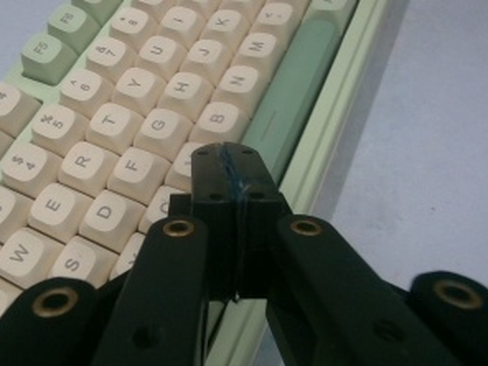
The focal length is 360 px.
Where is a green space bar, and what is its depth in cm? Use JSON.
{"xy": [286, 91], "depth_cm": 13.0}
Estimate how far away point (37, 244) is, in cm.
11.5
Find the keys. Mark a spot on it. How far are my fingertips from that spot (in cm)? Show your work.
Where the fingertips would meet: at (218, 182), depth ≈ 10.8 cm
Keys: at (101, 124), depth ≈ 13.3 cm
Ahead = object depth − fingertip depth = 13.3 − 10.8 = 2.5 cm
Right of the fingertips ≈ -4.2 cm
Down from the fingertips ≈ -2.3 cm
Total distance = √(ahead² + right² + down²) = √(2.5² + (-4.2)² + (-2.3)²) = 5.4 cm
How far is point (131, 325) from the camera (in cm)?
5.4
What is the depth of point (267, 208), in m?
0.08
